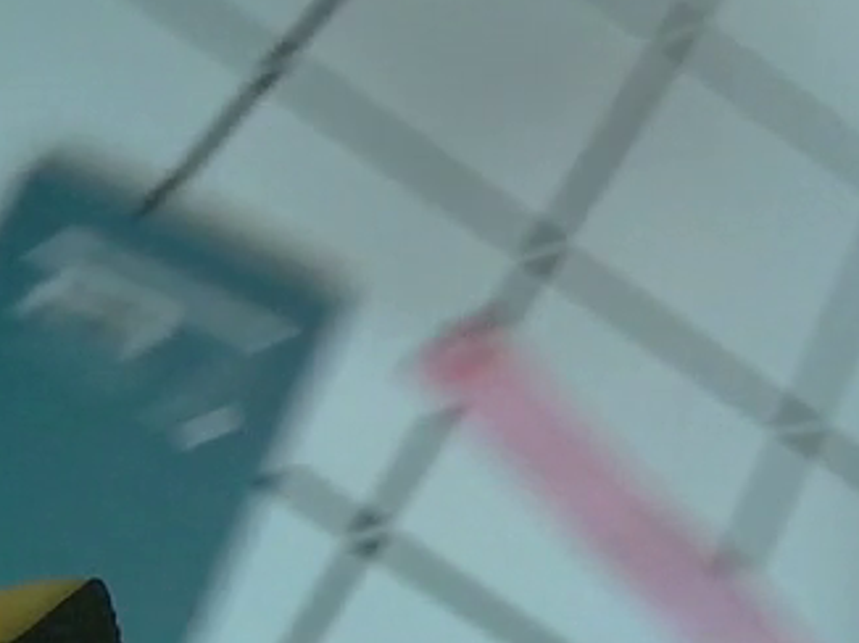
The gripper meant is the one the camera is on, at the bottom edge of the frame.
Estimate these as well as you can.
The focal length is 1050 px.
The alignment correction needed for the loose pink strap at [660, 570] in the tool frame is 0.039 meters right and 0.145 meters down.
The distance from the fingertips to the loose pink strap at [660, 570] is 0.222 meters.
